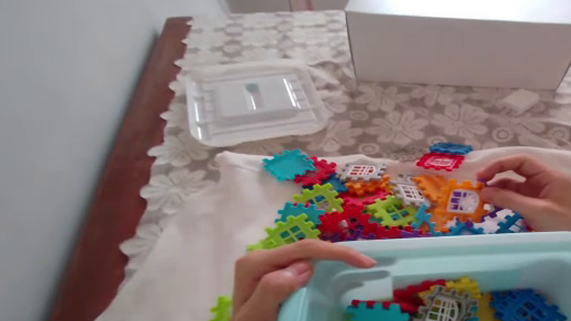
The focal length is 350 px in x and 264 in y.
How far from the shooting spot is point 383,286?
274 millimetres

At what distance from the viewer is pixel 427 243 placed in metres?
0.235

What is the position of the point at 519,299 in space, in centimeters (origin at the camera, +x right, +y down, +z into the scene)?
(20.2, 16.2, 24.5)

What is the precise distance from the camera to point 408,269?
0.817ft

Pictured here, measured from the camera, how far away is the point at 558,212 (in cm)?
23.3

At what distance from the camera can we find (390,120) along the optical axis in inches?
21.30

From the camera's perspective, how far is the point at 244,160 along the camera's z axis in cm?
47.1

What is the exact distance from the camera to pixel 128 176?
55.1cm

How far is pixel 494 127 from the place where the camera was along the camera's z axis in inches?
18.77

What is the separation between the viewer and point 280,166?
0.457 m

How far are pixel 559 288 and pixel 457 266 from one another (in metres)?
0.107

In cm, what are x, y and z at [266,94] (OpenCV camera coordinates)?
(-2.0, -13.0, 63.6)

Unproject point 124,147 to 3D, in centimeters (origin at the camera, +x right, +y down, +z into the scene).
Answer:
(-20.3, -1.2, 60.6)
